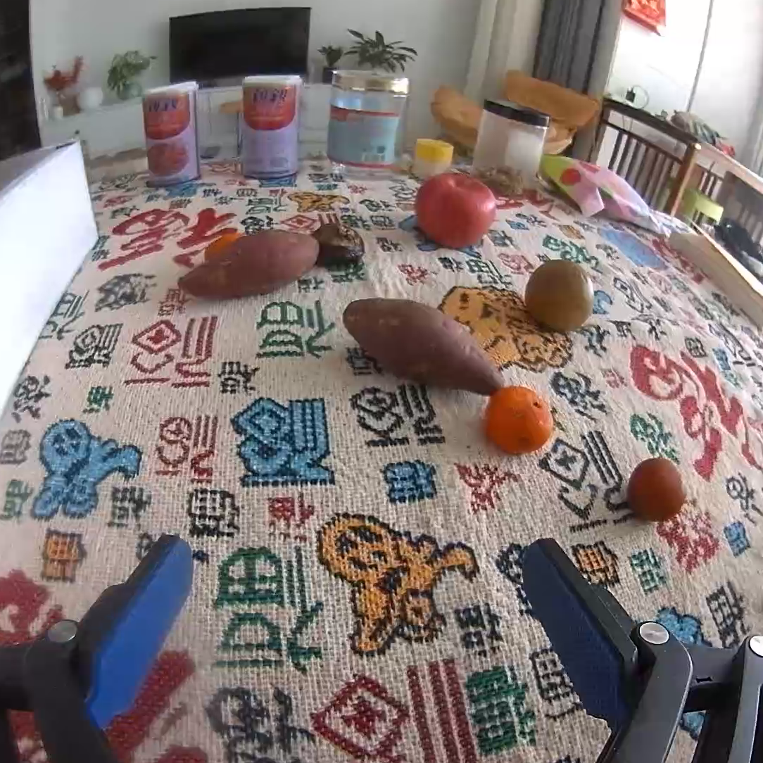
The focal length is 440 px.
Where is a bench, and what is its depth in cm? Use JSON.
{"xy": [291, 729], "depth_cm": 11.6}
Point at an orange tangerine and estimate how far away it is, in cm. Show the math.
Position in the image: (517, 419)
Edge pixels: (519, 386), (519, 455)
Size in the image = 455 - 386 = 69 px
Real size ≈ 3.2 cm
Depth = focal length · real size / size in the image = 440 · 3.2 / 69 = 20.4 cm
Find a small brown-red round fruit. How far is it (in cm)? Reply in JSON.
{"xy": [654, 488], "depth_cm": 16.7}
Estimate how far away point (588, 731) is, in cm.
11.3
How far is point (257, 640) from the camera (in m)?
0.136
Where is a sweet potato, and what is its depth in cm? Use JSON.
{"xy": [421, 347], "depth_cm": 20.5}
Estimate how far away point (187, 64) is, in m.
1.838
